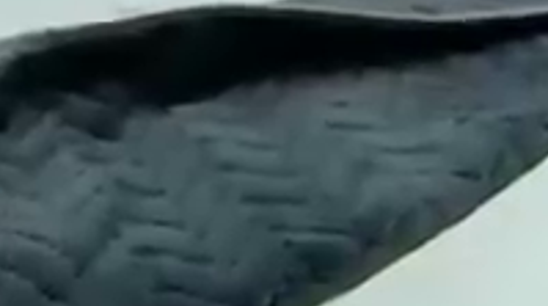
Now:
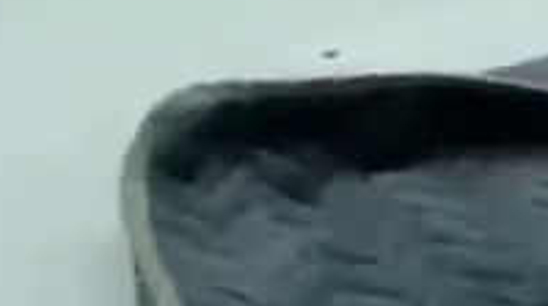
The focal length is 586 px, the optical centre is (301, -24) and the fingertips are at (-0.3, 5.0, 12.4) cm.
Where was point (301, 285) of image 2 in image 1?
[91, 219]
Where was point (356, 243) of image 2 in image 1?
[147, 177]
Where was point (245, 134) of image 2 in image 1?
[50, 80]
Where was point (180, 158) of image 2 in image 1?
out of view
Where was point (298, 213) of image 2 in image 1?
[101, 151]
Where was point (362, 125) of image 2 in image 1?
[159, 60]
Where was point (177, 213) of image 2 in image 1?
out of view
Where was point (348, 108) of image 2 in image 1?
[139, 47]
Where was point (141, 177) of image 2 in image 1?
out of view
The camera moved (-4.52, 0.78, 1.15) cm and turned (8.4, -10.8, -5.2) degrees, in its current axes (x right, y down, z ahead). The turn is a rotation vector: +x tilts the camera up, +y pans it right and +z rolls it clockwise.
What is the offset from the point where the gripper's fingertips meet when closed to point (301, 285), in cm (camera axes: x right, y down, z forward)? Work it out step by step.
Same point in image 1: (91, 219)
Lens distortion: too large to triangulate
Estimated depth ≈ 16.3 cm
Right of the camera ≈ 0.0 cm
Down from the camera ≈ 9.5 cm
Offset = (right, down, depth) − fingertips = (0.0, 9.5, 16.3) − (-0.3, 5.0, 12.4) = (0.3, 4.5, 3.9) cm
Between the fingers? no
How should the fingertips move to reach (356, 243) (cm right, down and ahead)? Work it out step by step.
Same point in image 1: (147, 177)
Lens distortion: too large to triangulate
Estimated depth ≈ 18.7 cm
Right of the camera ≈ 1.9 cm
Down from the camera ≈ 9.2 cm
Offset = (right, down, depth) − fingertips = (1.9, 9.2, 18.7) − (-0.3, 5.0, 12.4) = (2.2, 4.2, 6.3) cm
Between the fingers? no
